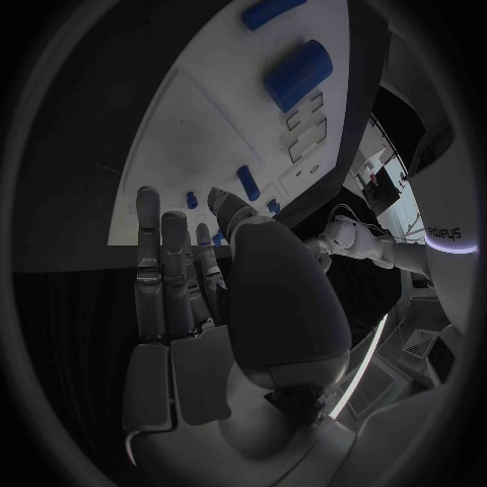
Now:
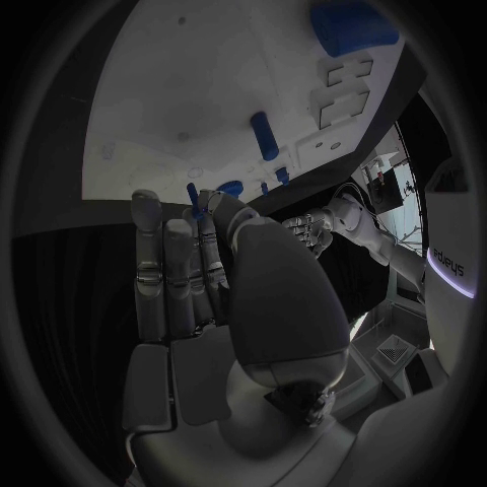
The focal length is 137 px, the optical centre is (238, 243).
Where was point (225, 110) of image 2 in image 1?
[217, 171]
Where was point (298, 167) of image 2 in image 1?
[287, 196]
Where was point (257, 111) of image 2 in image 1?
[240, 166]
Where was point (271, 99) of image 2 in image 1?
[249, 155]
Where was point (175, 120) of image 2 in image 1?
[183, 183]
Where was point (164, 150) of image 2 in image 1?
[176, 205]
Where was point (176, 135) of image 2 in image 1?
[184, 193]
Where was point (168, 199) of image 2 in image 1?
hidden
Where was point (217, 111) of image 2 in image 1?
[211, 172]
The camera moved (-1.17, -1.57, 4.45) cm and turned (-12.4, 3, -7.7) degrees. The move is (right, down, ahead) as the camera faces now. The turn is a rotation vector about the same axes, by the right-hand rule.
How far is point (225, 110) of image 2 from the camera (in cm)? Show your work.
Match in image 1: (217, 171)
Lens distortion: too large to triangulate
Estimated depth ≈ 10.6 cm
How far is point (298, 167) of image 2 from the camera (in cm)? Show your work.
Match in image 1: (287, 196)
Lens distortion: too large to triangulate
Estimated depth ≈ 30.7 cm
